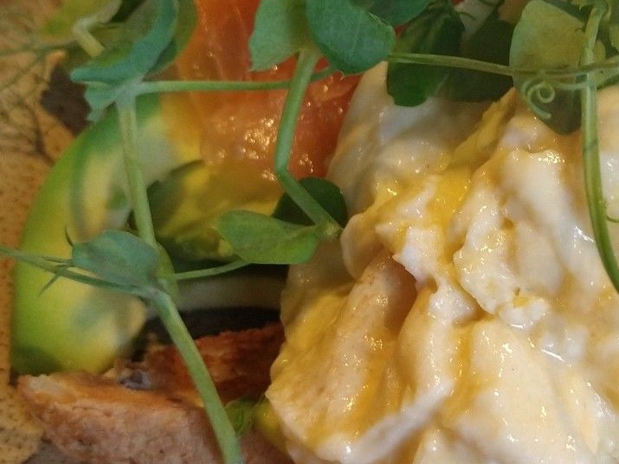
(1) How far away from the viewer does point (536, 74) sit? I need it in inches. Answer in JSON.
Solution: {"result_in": 9.4}
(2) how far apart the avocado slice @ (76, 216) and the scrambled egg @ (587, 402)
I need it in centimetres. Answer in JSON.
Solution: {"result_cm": 9.8}
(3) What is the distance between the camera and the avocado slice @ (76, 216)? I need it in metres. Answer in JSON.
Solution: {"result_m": 0.285}
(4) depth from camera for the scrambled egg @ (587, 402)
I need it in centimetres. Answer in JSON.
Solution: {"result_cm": 23.5}
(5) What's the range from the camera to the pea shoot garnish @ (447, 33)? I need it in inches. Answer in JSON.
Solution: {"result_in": 10.4}
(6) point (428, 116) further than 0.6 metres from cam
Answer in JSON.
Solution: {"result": false}
